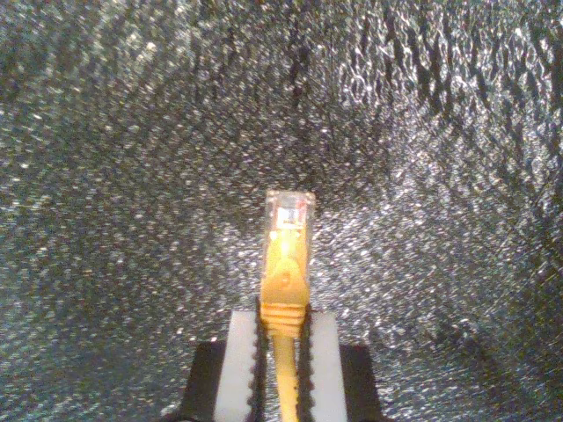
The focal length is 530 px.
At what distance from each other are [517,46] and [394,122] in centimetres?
7.3

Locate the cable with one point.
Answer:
[286, 265]

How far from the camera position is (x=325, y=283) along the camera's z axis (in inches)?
12.34

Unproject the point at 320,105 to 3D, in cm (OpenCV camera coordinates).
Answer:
(1.8, -5.6, 29.1)

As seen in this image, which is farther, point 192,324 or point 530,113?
point 192,324

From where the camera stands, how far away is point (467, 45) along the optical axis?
0.281 meters

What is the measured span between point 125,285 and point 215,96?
0.121 meters

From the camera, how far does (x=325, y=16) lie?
0.914 ft

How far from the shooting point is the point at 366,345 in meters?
0.321

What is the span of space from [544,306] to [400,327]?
0.085 m

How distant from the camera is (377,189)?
30.2 centimetres

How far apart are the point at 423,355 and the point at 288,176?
13.5 cm

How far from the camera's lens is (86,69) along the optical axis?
0.937 ft

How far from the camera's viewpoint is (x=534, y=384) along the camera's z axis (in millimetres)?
326

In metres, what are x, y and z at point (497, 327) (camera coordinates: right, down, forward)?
(0.124, 0.070, 0.319)

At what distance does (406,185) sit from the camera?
0.987 ft

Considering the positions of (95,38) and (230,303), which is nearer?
(95,38)
